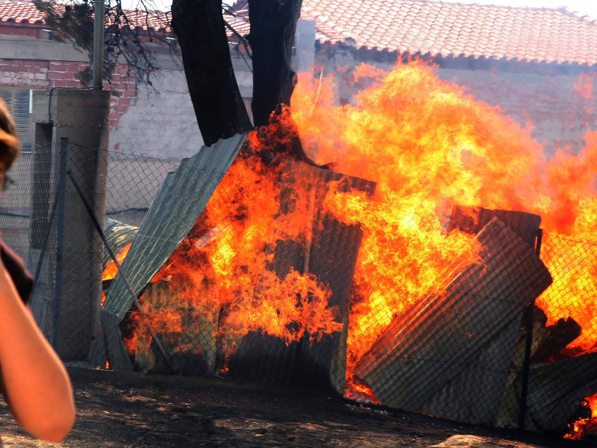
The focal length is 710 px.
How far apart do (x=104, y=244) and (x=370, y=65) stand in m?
11.1

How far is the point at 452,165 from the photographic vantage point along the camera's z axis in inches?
342

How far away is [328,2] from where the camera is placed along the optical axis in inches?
821

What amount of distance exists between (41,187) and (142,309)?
6.24 feet

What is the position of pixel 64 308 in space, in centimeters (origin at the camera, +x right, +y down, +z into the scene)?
(-245, 88, 742)

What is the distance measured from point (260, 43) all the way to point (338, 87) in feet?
23.9

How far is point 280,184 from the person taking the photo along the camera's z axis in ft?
24.5

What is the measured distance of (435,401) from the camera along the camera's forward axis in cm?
740

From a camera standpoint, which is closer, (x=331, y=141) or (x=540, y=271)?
(x=540, y=271)

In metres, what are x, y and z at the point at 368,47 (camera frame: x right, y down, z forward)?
(1.68, -4.23, 16.89)

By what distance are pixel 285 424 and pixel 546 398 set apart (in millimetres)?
2765

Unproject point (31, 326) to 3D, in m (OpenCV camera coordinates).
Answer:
(-0.45, 0.17, 1.20)

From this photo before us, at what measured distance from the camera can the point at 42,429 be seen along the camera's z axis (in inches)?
49.5

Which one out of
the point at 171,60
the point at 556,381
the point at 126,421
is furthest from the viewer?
the point at 171,60

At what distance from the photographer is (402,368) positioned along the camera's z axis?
7.40 m

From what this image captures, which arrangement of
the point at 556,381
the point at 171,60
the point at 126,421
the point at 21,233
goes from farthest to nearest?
the point at 171,60
the point at 21,233
the point at 556,381
the point at 126,421

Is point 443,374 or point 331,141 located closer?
point 443,374

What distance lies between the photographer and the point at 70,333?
7475 mm

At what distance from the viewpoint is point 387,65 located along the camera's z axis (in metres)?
17.3

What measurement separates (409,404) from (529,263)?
1.92 meters

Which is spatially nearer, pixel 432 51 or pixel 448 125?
pixel 448 125

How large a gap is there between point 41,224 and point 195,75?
253 cm

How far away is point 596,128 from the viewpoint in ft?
59.8
